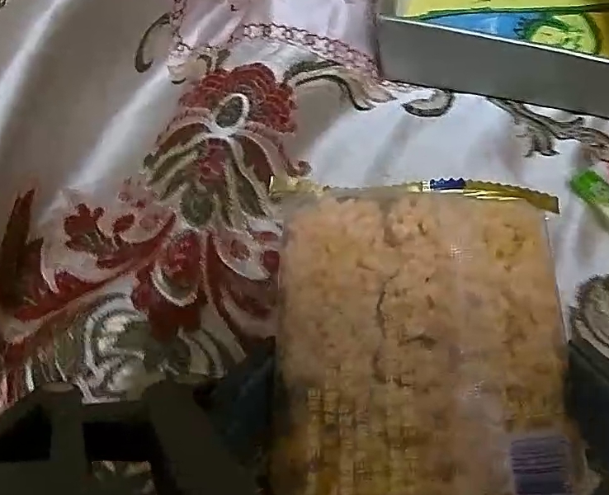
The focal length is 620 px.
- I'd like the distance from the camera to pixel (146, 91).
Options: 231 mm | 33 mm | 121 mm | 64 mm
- 231 mm
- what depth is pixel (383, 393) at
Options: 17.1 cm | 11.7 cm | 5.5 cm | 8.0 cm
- 11.7 cm
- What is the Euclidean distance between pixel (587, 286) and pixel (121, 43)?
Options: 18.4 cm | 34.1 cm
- 18.4 cm
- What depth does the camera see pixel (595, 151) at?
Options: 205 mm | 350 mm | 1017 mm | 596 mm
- 205 mm
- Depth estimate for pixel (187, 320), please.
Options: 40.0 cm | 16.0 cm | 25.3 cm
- 16.0 cm
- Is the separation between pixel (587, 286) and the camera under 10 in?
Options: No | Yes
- Yes
